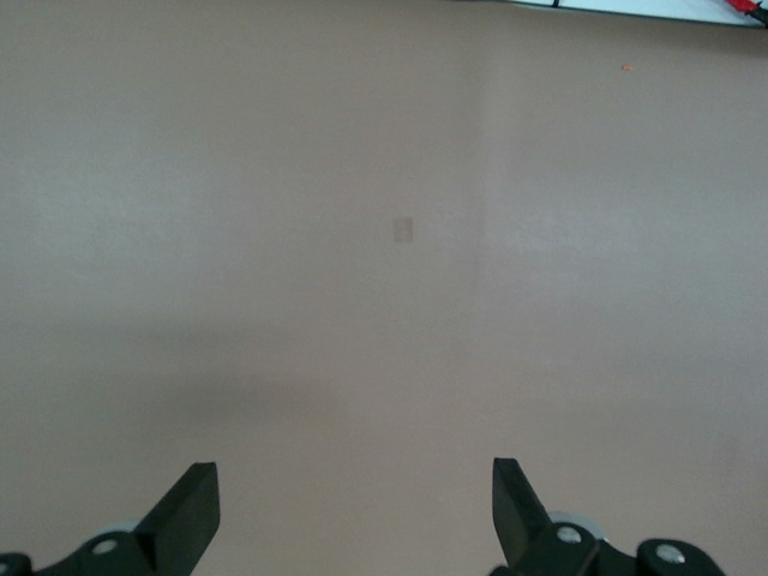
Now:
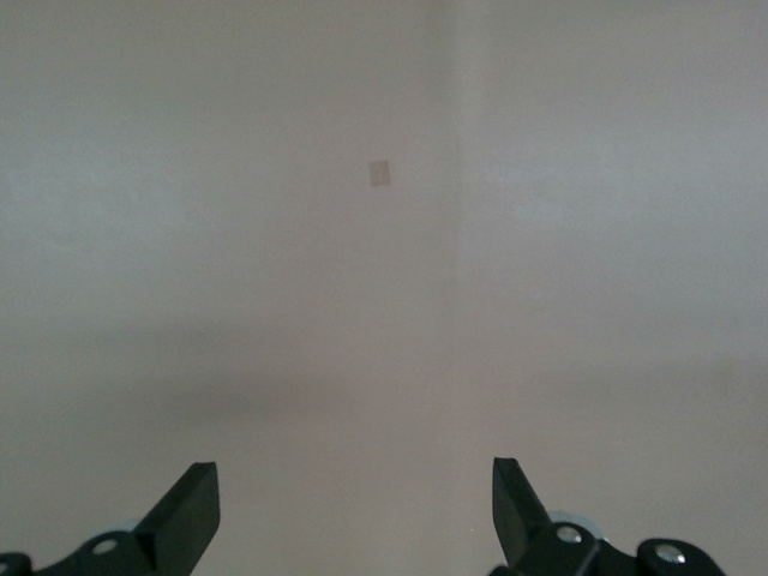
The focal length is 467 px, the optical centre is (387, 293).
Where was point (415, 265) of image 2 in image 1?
[431, 322]
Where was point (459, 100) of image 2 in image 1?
[485, 166]
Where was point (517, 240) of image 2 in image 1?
[532, 306]
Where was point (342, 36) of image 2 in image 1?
[378, 97]
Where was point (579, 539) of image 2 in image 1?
on the gripper
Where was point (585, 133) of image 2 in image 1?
[604, 208]
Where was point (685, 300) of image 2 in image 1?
[693, 377]
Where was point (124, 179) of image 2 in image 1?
[153, 215]
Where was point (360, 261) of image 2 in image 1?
[377, 313]
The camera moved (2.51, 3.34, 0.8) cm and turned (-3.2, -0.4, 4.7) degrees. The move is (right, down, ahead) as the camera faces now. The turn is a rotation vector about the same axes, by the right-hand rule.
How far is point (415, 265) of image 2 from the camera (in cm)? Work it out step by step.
In image 1: (431, 322)
Lens distortion: small
With the camera's turn undone = (431, 322) rotated by (3.2, 0.4, -4.7) degrees = (435, 292)
Disparity in y = 292 − 265 = 27 px
Pixels from centre = 292 − 293 = -1 px
Depth = (focal length × move down − pixels from centre × move ahead) / disparity = (467 × 3.34 − (-1) × 0.8) / 27 = (1559.78 − (-0.8)) / 27 = 1560.58 / 27 = 57.8 cm
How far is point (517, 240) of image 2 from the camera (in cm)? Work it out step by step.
In image 1: (532, 306)
Lens distortion: small
With the camera's turn undone = (532, 306) rotated by (3.2, 0.4, -4.7) degrees = (535, 268)
Disparity in y = 268 − 240 = 28 px
Pixels from centre = 268 − 293 = -25 px
Depth = (focal length × move down − pixels from centre × move ahead) / disparity = (467 × 3.34 − (-25) × 0.8) / 28 = (1559.78 − (-20)) / 28 = 1579.78 / 28 = 56.4 cm
